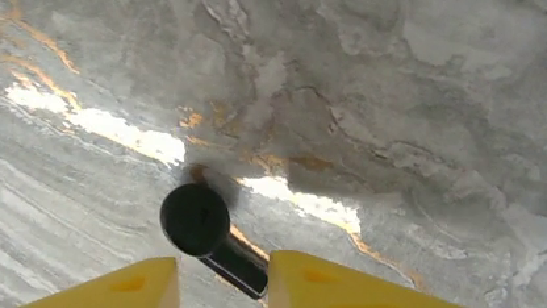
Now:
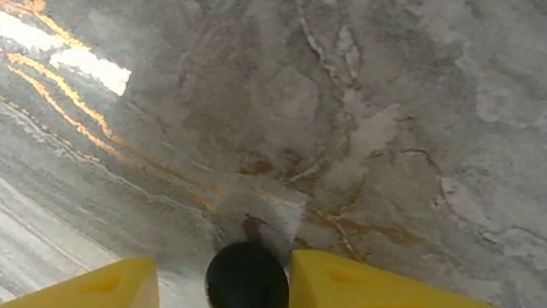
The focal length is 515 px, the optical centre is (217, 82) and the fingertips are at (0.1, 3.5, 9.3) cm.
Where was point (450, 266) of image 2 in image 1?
[357, 184]
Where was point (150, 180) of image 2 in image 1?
[114, 144]
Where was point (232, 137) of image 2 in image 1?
[168, 97]
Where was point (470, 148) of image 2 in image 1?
[345, 78]
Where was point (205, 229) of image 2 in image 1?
[162, 180]
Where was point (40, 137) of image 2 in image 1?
[28, 120]
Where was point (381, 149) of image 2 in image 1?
[280, 90]
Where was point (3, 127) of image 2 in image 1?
[0, 115]
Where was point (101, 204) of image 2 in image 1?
[81, 170]
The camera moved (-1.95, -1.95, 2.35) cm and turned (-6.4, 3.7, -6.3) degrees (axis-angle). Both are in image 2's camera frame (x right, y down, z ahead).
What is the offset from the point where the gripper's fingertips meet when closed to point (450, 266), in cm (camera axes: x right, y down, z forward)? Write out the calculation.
Match in image 1: (357, 184)
Lens distortion: small
Corrected for the turn = (357, 184) rotated by (6.4, -3.7, 6.3) degrees = (311, 137)
Disparity in x = 311 - 450 = -139 px
Pixels from centre = 311 - 217 = 94 px
Depth = (focal length * move right - pixels from centre * move ahead) / disparity = (515 * (-1.95) - 94 * 2.35) / (-139) = (-1004.25 - 220.9) / (-139) = -1225.15 / (-139) = 8.8 cm
Right of the camera = (x - centre x) * depth / focal length = (450 - 217) * 8.8 / 515 = 4.0 cm
Down from the camera = (y - centre y) * depth / focal length = (266 - 82) * 8.8 / 515 = 3.1 cm
From the fingertips = (right, down, depth) - fingertips = (4.0, 3.1, 8.8) - (0.1, 3.5, 9.3) = (3.9, -0.4, -0.5) cm
Would closing now pinch that exact spot? maybe
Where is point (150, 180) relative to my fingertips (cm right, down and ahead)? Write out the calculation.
Match in image 1: (114, 144)
Lens distortion: small
Corrected for the turn = (114, 144) rotated by (6.4, -3.7, 6.3) degrees = (77, 73)
Disparity in y = 73 - 180 = -107 px
Pixels from centre = 73 - 82 = -9 px
Depth = (focal length * move down - pixels from centre * move ahead) / disparity = (515 * (-1.95) - (-9) * 2.35) / (-107) = (-1004.25 - (-21.15)) / (-107) = -983.1 / (-107) = 9.2 cm
Right of the camera = (x - centre x) * depth / focal length = (150 - 217) * 9.2 / 515 = -1.2 cm
Down from the camera = (y - centre y) * depth / focal length = (180 - 82) * 9.2 / 515 = 1.8 cm
From the fingertips = (right, down, depth) - fingertips = (-1.2, 1.8, 9.2) - (0.1, 3.5, 9.3) = (-1.3, -1.7, -0.1) cm
Would closing now pinch that exact spot? maybe
